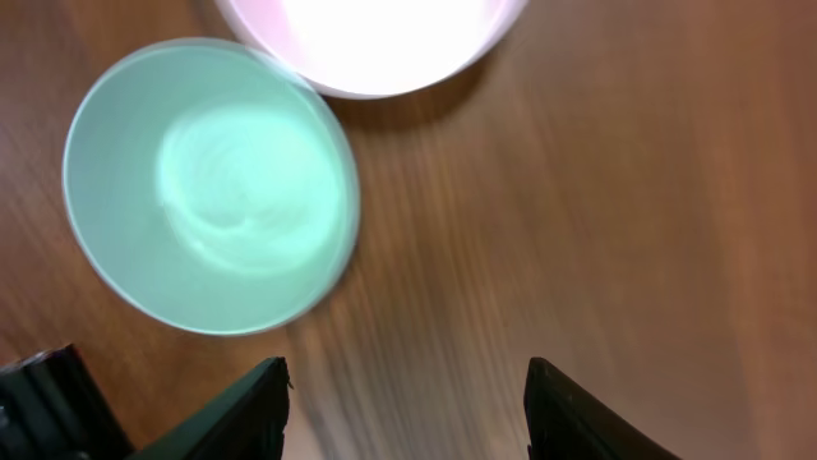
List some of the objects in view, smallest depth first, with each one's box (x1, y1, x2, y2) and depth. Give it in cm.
- pink bowl: [217, 0, 526, 98], 20.4 cm
- mint green bowl: [63, 38, 359, 335], 21.8 cm

